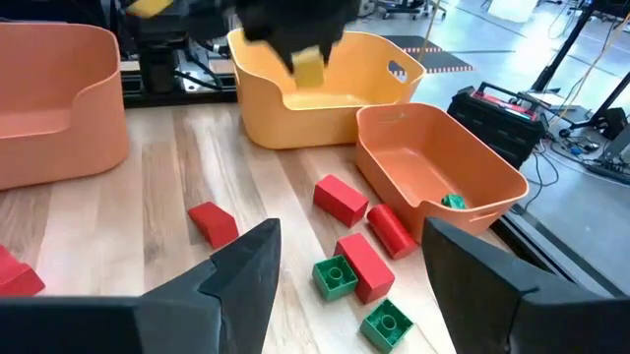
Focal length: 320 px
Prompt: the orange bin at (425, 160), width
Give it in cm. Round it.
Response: I'd estimate 21 centimeters.

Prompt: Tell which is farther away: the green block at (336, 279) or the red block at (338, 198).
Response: The red block.

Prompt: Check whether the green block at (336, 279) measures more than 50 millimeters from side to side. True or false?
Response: false

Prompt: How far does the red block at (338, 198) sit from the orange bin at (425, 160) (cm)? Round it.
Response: Close to 19 centimeters.

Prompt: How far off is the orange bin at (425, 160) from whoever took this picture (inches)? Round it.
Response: Around 19 inches.

